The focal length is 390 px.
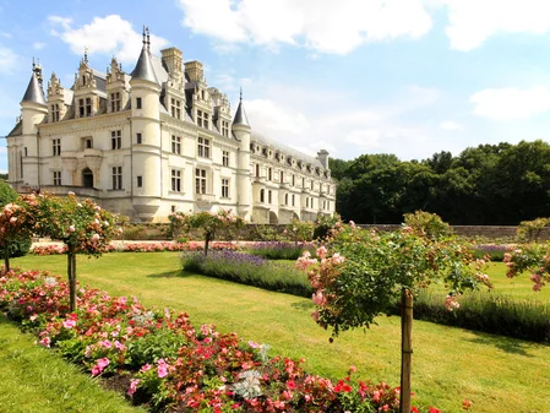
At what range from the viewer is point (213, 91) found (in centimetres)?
3859

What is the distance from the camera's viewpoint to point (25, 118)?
3325cm

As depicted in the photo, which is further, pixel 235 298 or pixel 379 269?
pixel 235 298

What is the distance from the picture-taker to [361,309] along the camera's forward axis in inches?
125

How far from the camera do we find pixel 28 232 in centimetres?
674

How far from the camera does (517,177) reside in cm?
4009

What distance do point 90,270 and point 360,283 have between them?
11500mm

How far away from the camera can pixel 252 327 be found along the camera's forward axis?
22.0 ft

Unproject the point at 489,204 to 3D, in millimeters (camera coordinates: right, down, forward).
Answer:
(24862, -279, 44049)

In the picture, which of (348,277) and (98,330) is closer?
(348,277)

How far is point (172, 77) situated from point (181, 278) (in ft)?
85.3

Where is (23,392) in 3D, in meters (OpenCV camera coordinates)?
(-2.65, 1.96, 4.14)

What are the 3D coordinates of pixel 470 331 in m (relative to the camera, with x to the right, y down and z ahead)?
(3.54, 2.26, 6.87)

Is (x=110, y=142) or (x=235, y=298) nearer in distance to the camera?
(x=235, y=298)

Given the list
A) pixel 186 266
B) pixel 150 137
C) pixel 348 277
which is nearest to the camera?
pixel 348 277

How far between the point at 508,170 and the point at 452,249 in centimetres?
4471

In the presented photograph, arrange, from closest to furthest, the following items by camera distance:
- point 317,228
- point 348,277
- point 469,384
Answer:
point 348,277
point 469,384
point 317,228

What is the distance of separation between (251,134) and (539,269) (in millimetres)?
44158

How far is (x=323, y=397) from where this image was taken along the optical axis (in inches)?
151

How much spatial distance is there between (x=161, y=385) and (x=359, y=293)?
7.89 feet

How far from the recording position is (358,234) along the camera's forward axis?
3855 millimetres

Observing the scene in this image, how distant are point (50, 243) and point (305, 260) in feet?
63.5

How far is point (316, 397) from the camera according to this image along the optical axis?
151 inches
